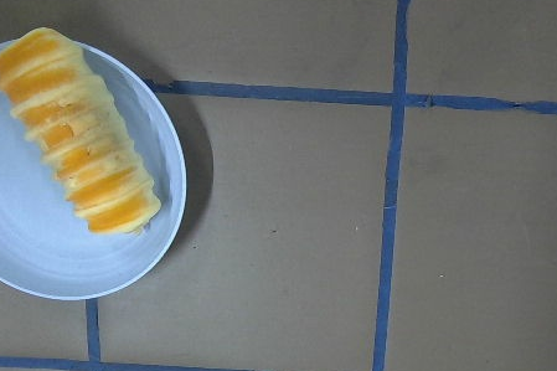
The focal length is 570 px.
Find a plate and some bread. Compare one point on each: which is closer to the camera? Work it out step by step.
Plate: pixel (22, 242), depth ≈ 46.8 cm
Bread: pixel (78, 130), depth ≈ 40.2 cm
Comparison: 40.2 < 46.8
Answer: bread
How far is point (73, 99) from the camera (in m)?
0.399
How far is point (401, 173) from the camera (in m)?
0.459
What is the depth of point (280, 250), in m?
0.475
